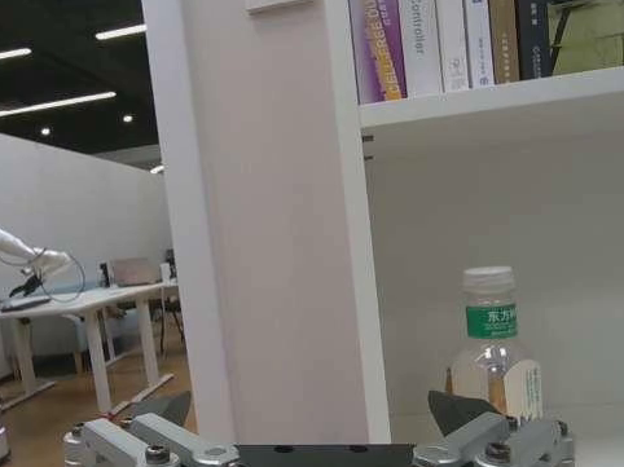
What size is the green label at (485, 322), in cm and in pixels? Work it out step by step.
True span ≈ 3.8 cm
Edges: (468, 323), (516, 321)
Span in pixels = √((516 − 468)² + (323 − 321)²) = 48 px
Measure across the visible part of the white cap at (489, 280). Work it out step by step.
True span ≈ 3.9 cm
Edges: (464, 280), (513, 280)
Span in pixels = 513 − 464 = 49 px
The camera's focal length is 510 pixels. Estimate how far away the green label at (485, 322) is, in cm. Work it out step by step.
Depth = focal length × true span / span in pixels = 510 × 3.8 / 48 = 40.4 cm
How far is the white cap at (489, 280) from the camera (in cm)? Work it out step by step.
Depth = focal length × true span / span in pixels = 510 × 3.9 / 49 = 40.6 cm
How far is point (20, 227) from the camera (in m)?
4.47
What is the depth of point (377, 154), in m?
0.56
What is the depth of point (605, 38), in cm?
46.5
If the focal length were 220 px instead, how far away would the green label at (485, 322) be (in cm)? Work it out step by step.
Depth = focal length × true span / span in pixels = 220 × 3.8 / 48 = 17.4 cm
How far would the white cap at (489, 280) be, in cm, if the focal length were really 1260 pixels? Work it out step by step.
Depth = focal length × true span / span in pixels = 1260 × 3.9 / 49 = 100.3 cm
